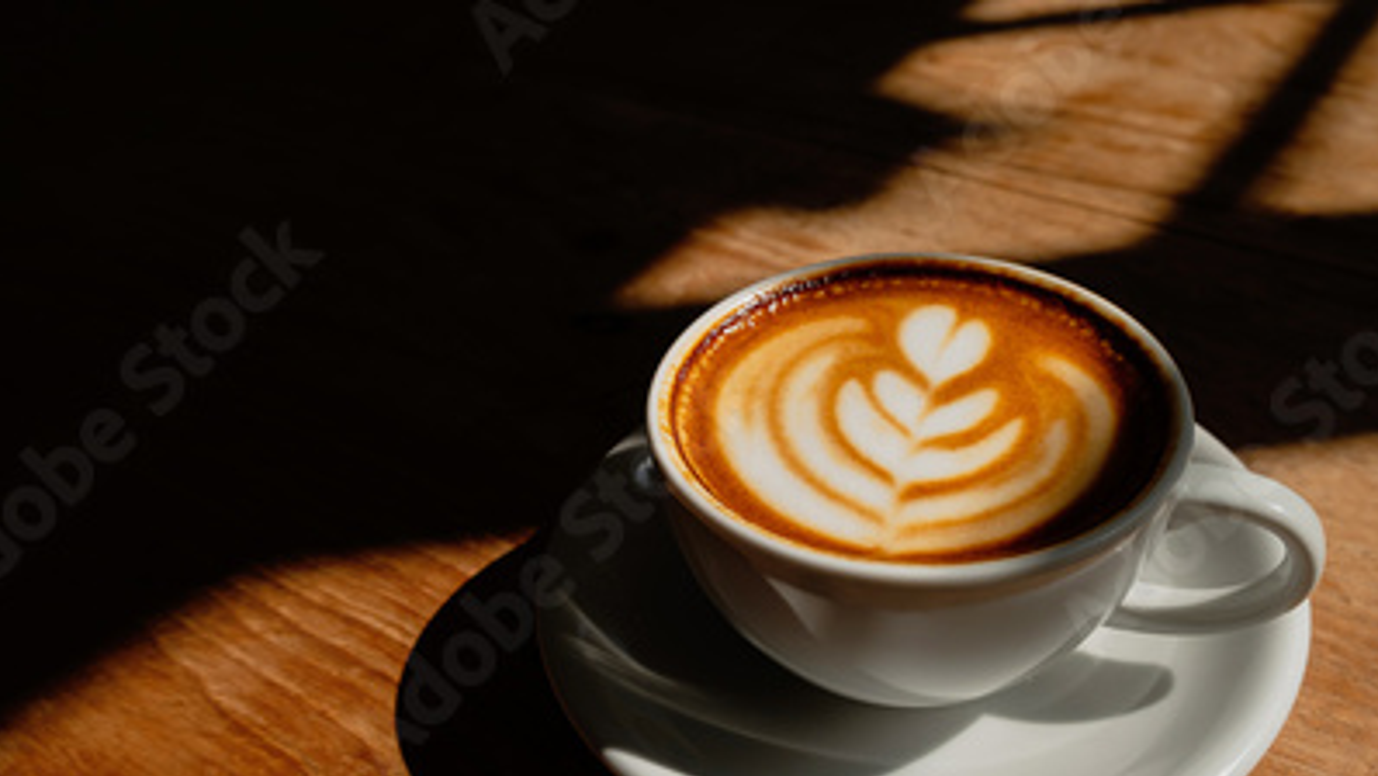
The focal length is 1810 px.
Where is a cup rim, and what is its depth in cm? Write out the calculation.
Pixel: (881, 566)
Opposite edges: (652, 427), (1192, 441)
Apparent size = √((1192 − 652)² + (441 − 427)²) = 540 px
Physical size ≈ 9.4 cm
Distance = focal length × physical size / apparent size = 1810 × 9.4 / 540 = 31.5 cm
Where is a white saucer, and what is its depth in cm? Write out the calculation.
Pixel: (898, 763)
Opposite edges: (552, 673), (1244, 770)
Apparent size = √((1244 − 552)² + (770 − 673)²) = 699 px
Physical size ≈ 12.7 cm
Distance = focal length × physical size / apparent size = 1810 × 12.7 / 699 = 32.9 cm
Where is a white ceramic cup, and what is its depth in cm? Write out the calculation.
Pixel: (988, 594)
Opposite edges: (690, 559), (1320, 552)
Apparent size = √((1320 − 690)² + (559 − 552)²) = 630 px
Physical size ≈ 11.1 cm
Distance = focal length × physical size / apparent size = 1810 × 11.1 / 630 = 31.9 cm
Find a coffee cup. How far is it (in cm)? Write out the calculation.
Pixel: (946, 476)
Opposite edges: (649, 427), (1320, 538)
Apparent size = √((1320 − 649)² + (538 − 427)²) = 680 px
Physical size ≈ 12.9 cm
Distance = focal length × physical size / apparent size = 1810 × 12.9 / 680 = 34.3 cm
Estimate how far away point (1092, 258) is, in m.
0.465
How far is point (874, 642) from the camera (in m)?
0.317
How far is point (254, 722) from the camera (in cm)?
35.9
